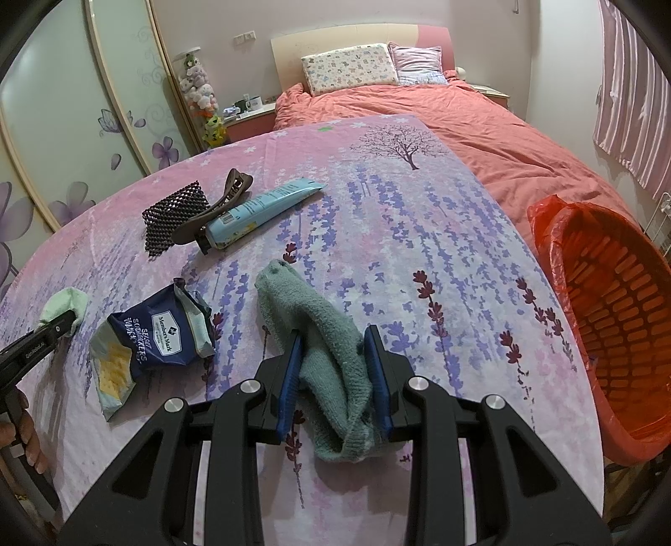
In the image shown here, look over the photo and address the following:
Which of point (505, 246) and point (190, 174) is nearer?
point (505, 246)

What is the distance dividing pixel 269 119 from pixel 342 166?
174.8 centimetres

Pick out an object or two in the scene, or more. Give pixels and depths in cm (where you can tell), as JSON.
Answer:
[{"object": "opened dark blue snack bag", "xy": [155, 336], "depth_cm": 11.8}, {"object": "grey-green fuzzy sock", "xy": [294, 294], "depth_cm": 11.5}, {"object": "orange cover", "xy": [420, 105], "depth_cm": 117.1}, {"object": "red slatted basket", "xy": [558, 252]}, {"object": "light blue tube", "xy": [260, 206], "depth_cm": 19.3}]

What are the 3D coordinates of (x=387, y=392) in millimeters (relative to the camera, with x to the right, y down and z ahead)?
(16, 35, 71)

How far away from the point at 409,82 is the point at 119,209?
1.969m

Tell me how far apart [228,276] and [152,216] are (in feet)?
0.522

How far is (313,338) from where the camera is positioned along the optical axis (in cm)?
10.5

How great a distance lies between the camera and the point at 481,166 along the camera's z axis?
69.3 cm

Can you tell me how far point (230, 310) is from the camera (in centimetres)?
15.3

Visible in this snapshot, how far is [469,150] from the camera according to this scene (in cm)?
77.4

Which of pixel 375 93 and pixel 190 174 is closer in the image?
pixel 190 174

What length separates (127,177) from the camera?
1.074 m

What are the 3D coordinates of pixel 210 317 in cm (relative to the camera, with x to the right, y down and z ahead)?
(-7.9, 2.8, 14.8)

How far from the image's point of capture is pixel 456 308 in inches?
5.20

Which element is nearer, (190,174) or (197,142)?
(190,174)

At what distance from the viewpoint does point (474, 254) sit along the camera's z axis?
154 mm

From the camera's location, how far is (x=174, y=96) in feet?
4.727

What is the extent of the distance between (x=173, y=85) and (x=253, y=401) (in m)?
2.408
